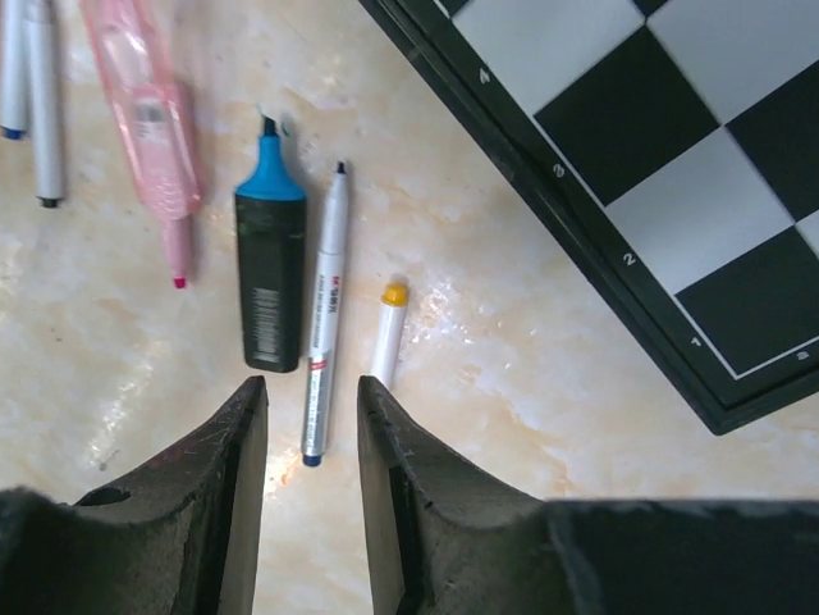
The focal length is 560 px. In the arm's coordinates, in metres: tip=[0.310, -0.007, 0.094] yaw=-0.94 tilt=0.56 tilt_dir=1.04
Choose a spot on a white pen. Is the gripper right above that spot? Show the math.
White pen: at (333, 233)
Spot straight below the gripper: (364, 296)
Gap right in the picture: about -0.011 m
Gap up in the picture: about 0.026 m
Picture right, in the arm's axes = (cos(yaw), sin(yaw)) = (cos(-0.94), sin(-0.94)) = (0.590, -0.808)
Picture up, in the arm's axes = (-sin(yaw), cos(yaw)) = (0.808, 0.590)
Move = gap right * picture right + gap up * picture up = -0.011 * (0.590, -0.808) + 0.026 * (0.808, 0.590) = (0.015, 0.024) m
Target = tip + move = (0.310, -0.007) + (0.015, 0.024) = (0.325, 0.017) m
Length of the move = sqrt(0.015^2 + 0.024^2) = 0.028 m
Lined up (within 0.02 m)? 0.028 >= 0.02, so no
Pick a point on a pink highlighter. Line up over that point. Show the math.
Pink highlighter: at (145, 95)
Spot straight below the gripper: (364, 296)
Gap right in the picture: about -0.074 m
Gap up in the picture: about 0.073 m
Picture right, in the arm's axes = (cos(yaw), sin(yaw)) = (cos(-0.94), sin(-0.94)) = (0.590, -0.808)
Picture up, in the arm's axes = (-sin(yaw), cos(yaw)) = (0.808, 0.590)
Move = gap right * picture right + gap up * picture up = -0.074 * (0.590, -0.808) + 0.073 * (0.808, 0.590) = (0.015, 0.103) m
Target = tip + move = (0.310, -0.007) + (0.015, 0.103) = (0.325, 0.096) m
Length of the move = sqrt(0.015^2 + 0.103^2) = 0.104 m
Lined up before the move (within 0.02 m)? 0.104 >= 0.02, so no
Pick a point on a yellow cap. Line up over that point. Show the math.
Yellow cap: at (393, 297)
Spot straight below the gripper: (364, 296)
Gap right in the picture: about 0.013 m
Gap up in the picture: about 0.003 m
Picture right, in the arm's axes = (cos(yaw), sin(yaw)) = (cos(-0.94), sin(-0.94)) = (0.590, -0.808)
Picture up, in the arm's axes = (-sin(yaw), cos(yaw)) = (0.808, 0.590)
Move = gap right * picture right + gap up * picture up = 0.013 * (0.590, -0.808) + 0.003 * (0.808, 0.590) = (0.010, -0.009) m
Target = tip + move = (0.310, -0.007) + (0.010, -0.009) = (0.320, -0.016) m
Length of the move = sqrt(0.010^2 + (-0.009)^2) = 0.013 m
Lined up before the move (within 0.02 m)? 0.013 < 0.02, so yes
